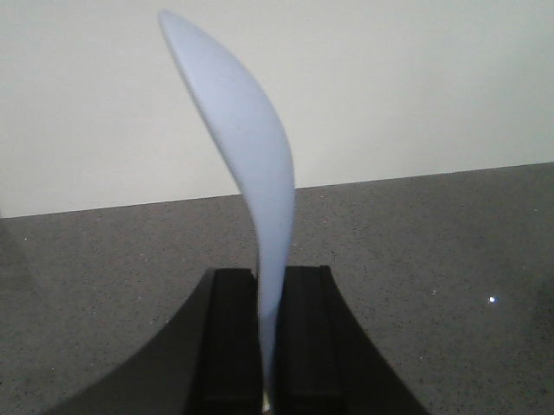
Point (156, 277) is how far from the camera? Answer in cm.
Somewhere near 52.0 cm.

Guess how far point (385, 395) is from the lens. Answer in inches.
Estimated at 2.8 in.

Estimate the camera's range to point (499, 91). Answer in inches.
26.5 in, roughly.

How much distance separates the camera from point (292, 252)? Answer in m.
It's 0.550 m away.

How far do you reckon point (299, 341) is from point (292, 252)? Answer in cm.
Looks like 46.8 cm.

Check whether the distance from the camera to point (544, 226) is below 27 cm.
nope

